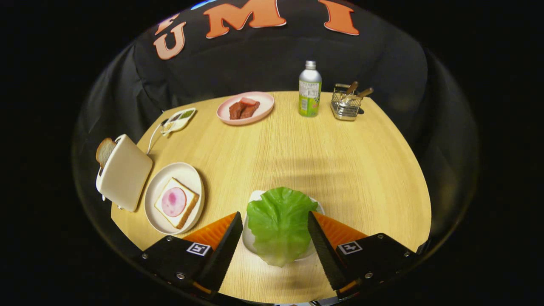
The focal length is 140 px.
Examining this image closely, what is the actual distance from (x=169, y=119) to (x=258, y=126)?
485 millimetres

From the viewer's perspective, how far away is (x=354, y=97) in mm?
306

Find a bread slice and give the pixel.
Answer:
[104, 151]

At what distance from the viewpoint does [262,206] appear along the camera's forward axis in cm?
17.1

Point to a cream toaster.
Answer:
(125,172)

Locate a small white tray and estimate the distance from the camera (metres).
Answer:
(253,196), 0.254 metres

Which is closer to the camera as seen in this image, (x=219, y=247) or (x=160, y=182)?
(x=219, y=247)

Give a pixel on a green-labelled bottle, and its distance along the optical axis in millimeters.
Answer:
[309,89], 303 millimeters

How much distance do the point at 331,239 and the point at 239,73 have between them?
2.510ft

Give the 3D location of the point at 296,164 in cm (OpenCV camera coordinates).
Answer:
(4.4, 1.4, 29.7)

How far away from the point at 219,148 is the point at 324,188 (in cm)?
28.3

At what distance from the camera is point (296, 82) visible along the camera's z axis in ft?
1.848

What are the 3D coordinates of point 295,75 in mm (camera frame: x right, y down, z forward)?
(89, -441, 529)

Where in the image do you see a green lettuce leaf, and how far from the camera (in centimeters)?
[279,223], 15.3 centimeters

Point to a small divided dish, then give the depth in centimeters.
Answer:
(179, 119), 47.5 centimeters

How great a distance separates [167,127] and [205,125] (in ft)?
0.743

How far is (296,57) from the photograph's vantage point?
442 mm

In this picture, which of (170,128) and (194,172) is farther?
(170,128)

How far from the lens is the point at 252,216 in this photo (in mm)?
166

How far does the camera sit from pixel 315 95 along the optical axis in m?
0.320

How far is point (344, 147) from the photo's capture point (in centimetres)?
31.3

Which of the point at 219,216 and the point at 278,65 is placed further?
the point at 278,65

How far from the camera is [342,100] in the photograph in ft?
1.098
